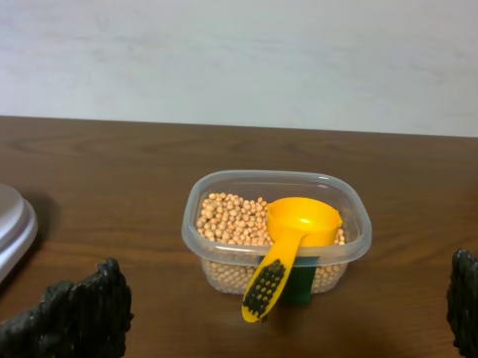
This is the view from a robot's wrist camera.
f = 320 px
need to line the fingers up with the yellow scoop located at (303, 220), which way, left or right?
right

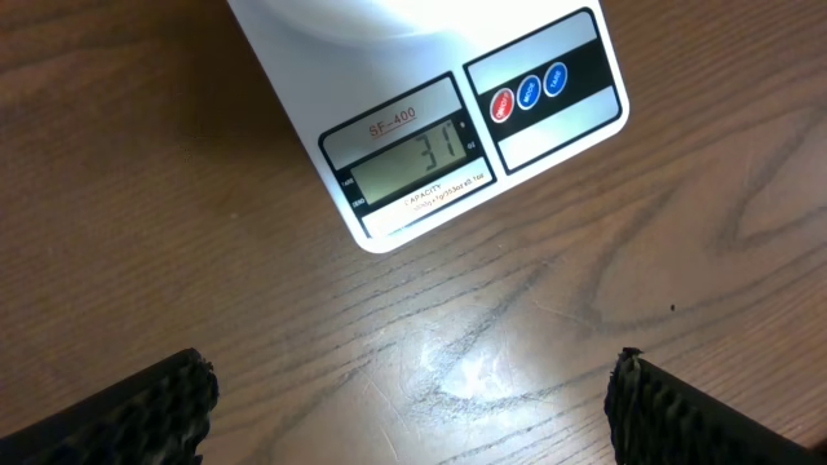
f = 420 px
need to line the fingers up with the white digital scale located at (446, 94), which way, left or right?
right

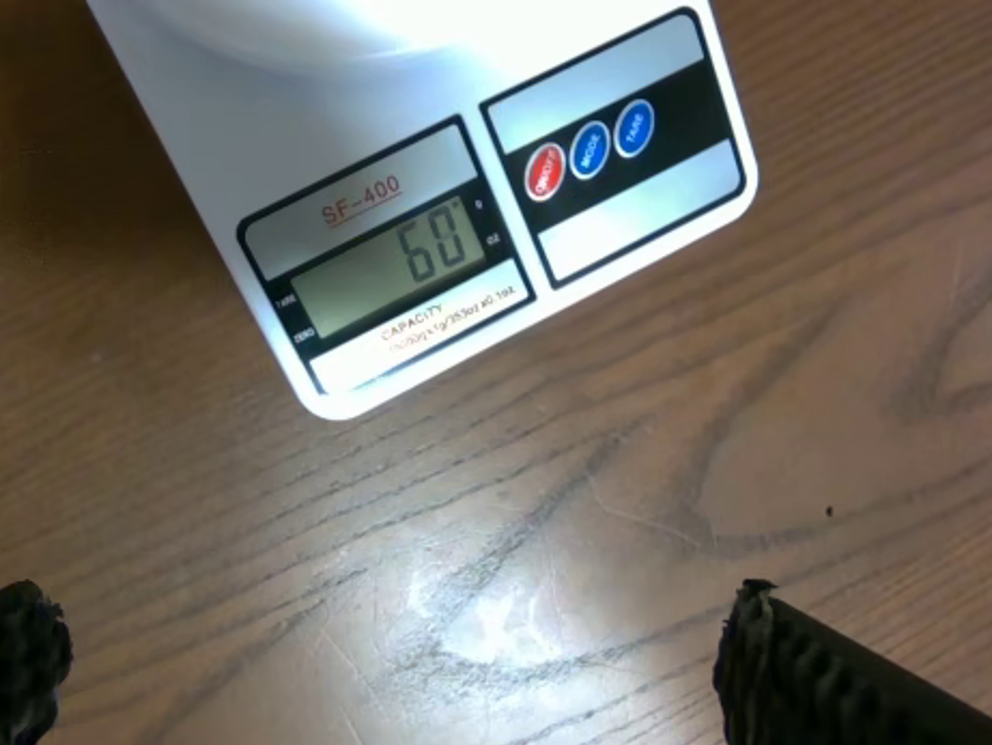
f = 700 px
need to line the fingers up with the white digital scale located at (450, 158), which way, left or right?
right

